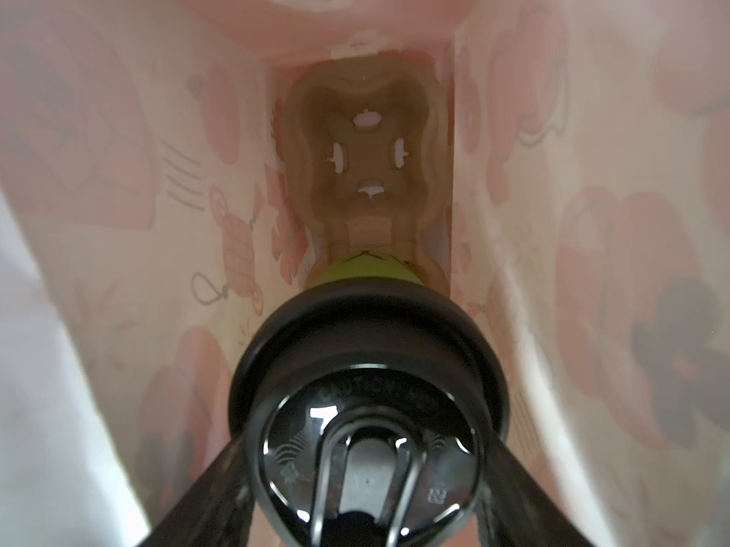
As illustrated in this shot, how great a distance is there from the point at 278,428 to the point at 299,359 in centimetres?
1.8

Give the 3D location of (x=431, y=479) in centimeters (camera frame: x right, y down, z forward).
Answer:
(1.8, 5.1, 8.1)

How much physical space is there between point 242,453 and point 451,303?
2.71 inches

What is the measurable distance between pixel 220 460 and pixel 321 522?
0.030 metres

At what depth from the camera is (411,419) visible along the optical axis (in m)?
0.079

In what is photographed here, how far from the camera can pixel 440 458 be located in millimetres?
80

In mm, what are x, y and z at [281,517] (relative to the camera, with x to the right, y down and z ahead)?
(-22, 61, 82)

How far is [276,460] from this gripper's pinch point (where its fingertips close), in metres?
0.029

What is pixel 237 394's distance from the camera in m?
0.090

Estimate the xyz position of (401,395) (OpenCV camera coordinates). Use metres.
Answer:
(0.009, 0.029, 0.078)

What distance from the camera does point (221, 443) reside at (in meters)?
0.123

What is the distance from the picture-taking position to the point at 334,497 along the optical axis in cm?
8.0

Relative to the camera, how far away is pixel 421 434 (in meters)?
0.079

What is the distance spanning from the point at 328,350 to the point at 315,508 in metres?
0.039

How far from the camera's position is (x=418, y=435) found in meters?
0.078

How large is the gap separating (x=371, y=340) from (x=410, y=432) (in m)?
0.024

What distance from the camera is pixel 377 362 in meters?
0.076

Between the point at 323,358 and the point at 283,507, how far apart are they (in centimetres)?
4.0

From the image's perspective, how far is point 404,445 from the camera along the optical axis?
78mm
